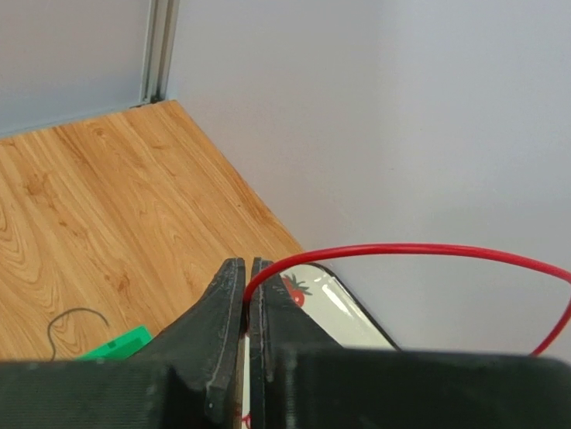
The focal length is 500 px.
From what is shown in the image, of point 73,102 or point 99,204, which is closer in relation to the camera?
point 99,204

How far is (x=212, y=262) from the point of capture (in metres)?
0.63

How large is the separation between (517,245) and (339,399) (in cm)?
47.4

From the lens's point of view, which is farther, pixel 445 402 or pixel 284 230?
pixel 284 230

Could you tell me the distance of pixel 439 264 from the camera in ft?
1.75

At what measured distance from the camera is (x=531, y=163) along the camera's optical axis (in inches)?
16.93

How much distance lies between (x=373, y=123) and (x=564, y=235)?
20.8 cm

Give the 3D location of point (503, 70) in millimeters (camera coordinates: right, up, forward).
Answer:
(178, 117, 423)

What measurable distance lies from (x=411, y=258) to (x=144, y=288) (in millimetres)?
306

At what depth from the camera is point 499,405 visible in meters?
0.03

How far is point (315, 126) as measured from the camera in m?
0.60

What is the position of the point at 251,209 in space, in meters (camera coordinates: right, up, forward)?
(-0.050, 0.008, 0.712)

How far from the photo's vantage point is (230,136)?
74.1cm

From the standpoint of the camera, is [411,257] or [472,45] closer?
[472,45]

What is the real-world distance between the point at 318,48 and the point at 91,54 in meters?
0.37

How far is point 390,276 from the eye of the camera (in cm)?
58.9

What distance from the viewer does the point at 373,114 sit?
0.53m

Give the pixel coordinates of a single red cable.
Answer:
(420, 250)
